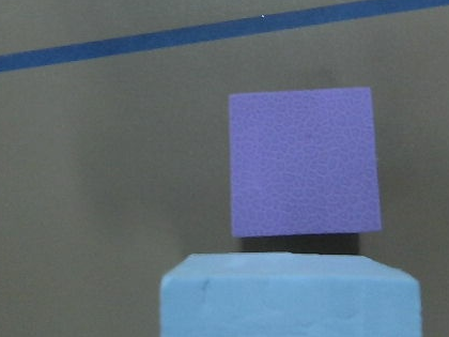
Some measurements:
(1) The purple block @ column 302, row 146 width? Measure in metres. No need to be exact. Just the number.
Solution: 0.06
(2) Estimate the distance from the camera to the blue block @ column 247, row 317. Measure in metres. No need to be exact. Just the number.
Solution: 0.12
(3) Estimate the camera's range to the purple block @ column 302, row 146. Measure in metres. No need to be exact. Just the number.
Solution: 0.20
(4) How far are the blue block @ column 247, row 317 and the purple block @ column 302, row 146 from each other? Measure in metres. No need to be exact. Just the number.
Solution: 0.10
